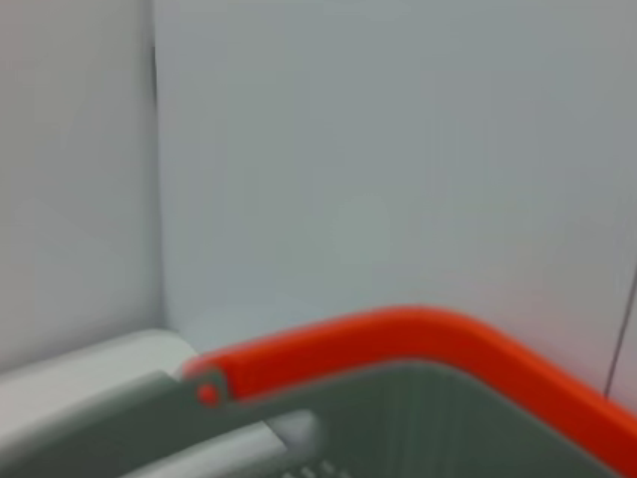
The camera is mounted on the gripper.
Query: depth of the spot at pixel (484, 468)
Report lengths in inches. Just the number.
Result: 16.8
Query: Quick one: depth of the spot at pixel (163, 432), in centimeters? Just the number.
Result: 37.9
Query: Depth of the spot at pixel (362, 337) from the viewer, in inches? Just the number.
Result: 16.4
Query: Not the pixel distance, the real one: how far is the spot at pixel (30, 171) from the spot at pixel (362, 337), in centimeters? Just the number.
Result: 32.8
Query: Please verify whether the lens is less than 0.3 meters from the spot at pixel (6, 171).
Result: no
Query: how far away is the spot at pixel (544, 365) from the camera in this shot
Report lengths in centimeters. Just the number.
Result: 39.5
